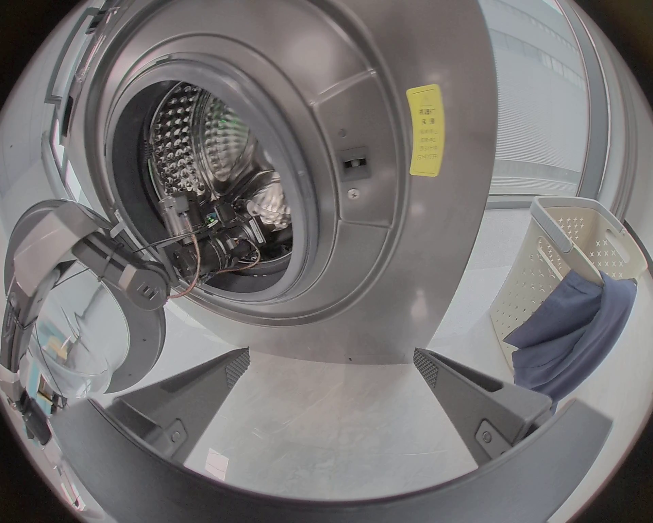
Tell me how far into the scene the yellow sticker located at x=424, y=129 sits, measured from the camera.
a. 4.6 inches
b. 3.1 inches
b
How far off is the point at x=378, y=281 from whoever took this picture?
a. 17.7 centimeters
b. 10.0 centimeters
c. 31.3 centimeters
a
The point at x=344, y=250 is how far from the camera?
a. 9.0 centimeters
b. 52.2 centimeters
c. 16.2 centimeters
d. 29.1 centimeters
c
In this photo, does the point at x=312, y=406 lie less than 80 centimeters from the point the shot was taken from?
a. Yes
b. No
a
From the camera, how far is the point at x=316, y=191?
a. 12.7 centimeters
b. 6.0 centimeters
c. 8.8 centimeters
a
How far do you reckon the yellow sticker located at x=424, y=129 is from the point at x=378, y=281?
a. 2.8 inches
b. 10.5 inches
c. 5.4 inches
c
